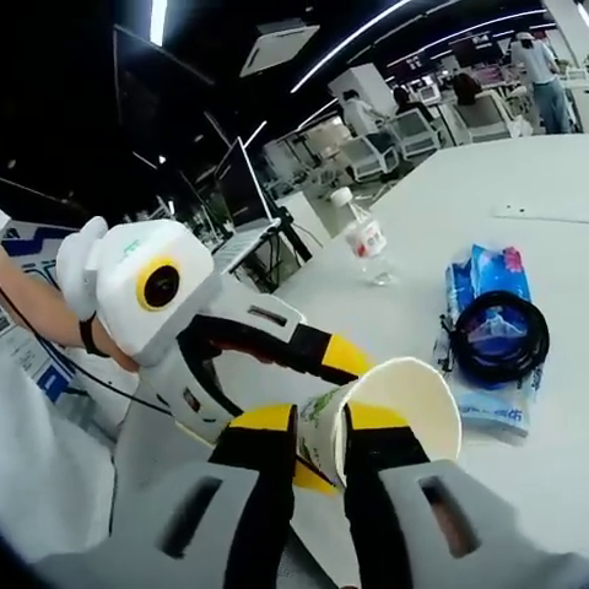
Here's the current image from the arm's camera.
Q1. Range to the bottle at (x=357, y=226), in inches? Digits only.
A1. 15

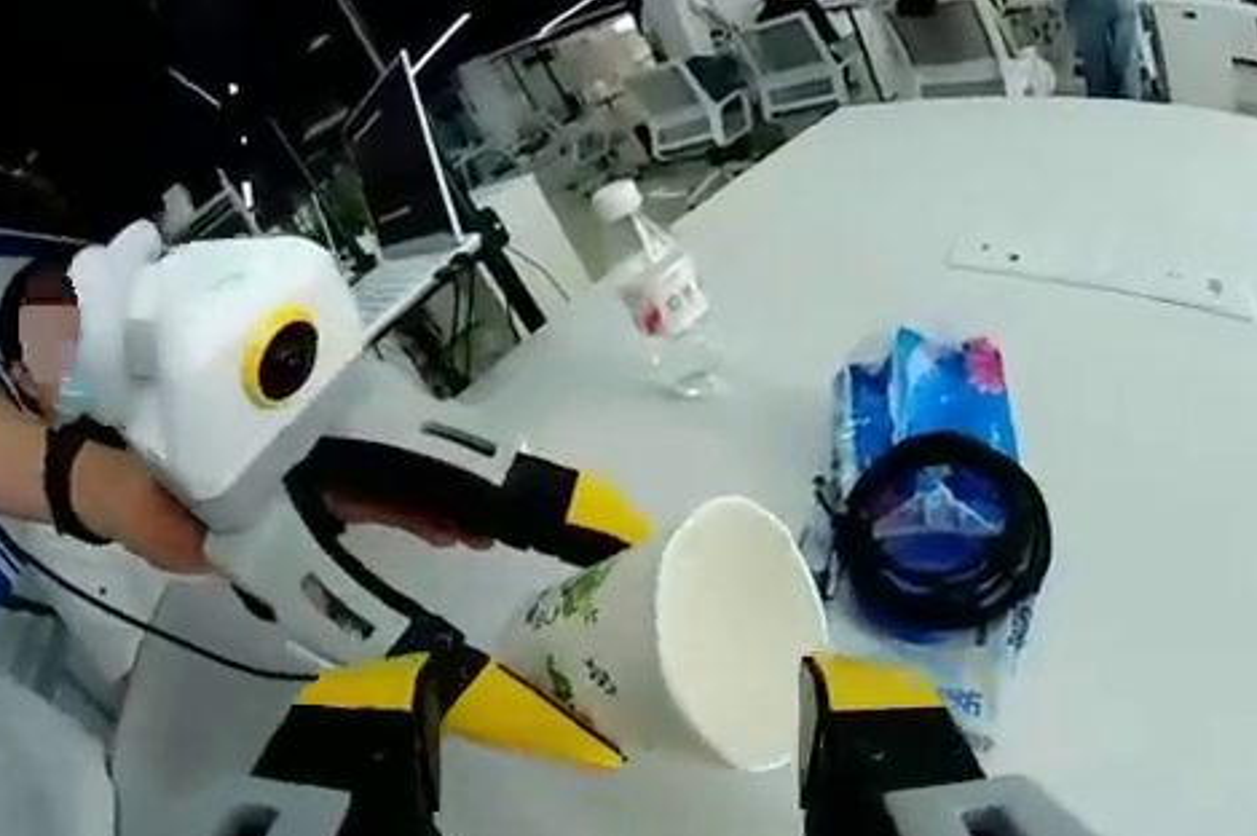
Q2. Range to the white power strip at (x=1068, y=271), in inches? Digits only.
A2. 13

